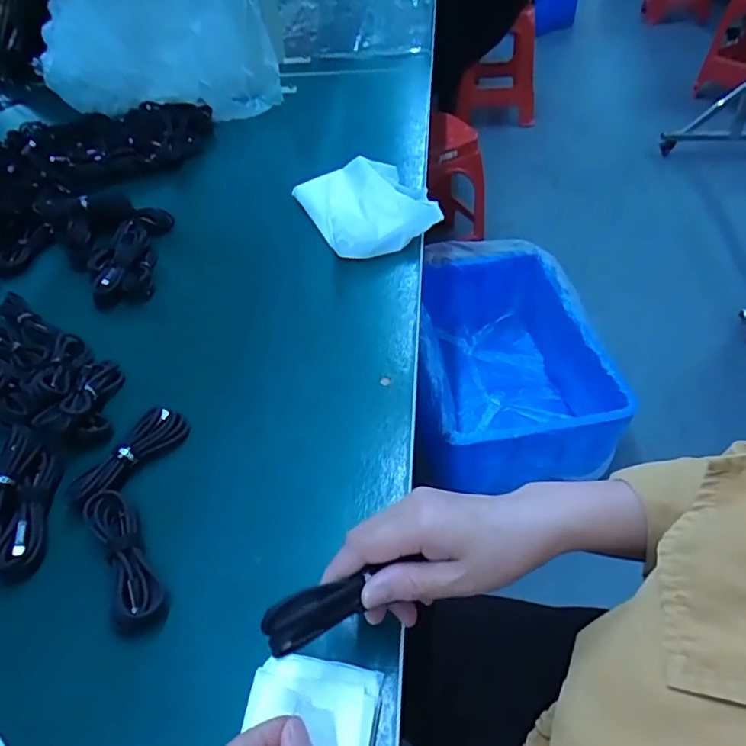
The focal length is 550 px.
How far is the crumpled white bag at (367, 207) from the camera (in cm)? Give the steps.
Edges: (340, 168), (400, 251)
Physical size ≈ 13.2 cm
Size in pixels = √((400 − 340)² + (251 − 168)²) = 102 px
Depth = focal length × physical size ÷ size in pixels = 550 × 13.2 ÷ 102 = 71.2 cm
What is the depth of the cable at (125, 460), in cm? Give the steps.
Edges: (70, 500), (181, 415)
Physical size ≈ 11.9 cm
Size in pixels = √((181 − 70)² + (500 − 415)²) = 140 px
Depth = focal length × physical size ÷ size in pixels = 550 × 11.9 ÷ 140 = 46.8 cm
